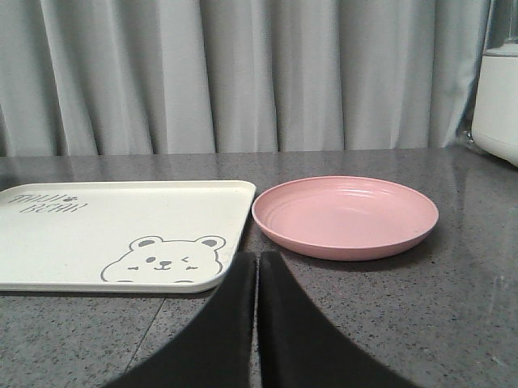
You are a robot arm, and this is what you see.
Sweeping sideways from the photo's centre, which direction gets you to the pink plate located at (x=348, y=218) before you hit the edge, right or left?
right
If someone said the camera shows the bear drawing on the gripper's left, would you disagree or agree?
agree
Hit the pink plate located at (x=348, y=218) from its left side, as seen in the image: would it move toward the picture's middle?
no
